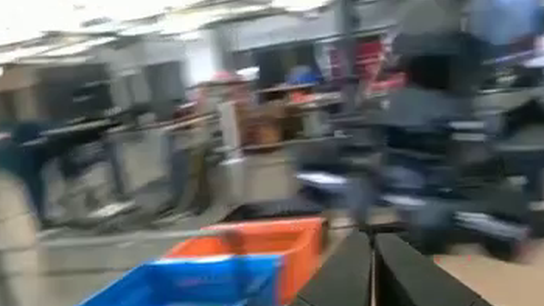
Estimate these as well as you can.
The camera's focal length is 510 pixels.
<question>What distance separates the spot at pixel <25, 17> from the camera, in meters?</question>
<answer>About 4.333 m.</answer>
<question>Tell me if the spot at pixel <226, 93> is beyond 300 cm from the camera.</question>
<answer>Yes.</answer>
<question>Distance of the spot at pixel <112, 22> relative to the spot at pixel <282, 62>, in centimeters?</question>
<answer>The distance is about 143.8 cm.</answer>
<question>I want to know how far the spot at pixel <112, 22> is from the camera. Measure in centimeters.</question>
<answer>Estimated at 432.1 cm.</answer>
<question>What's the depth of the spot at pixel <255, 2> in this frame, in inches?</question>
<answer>162.2 in or so.</answer>
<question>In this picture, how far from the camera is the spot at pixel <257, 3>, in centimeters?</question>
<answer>The depth is 412.5 cm.</answer>
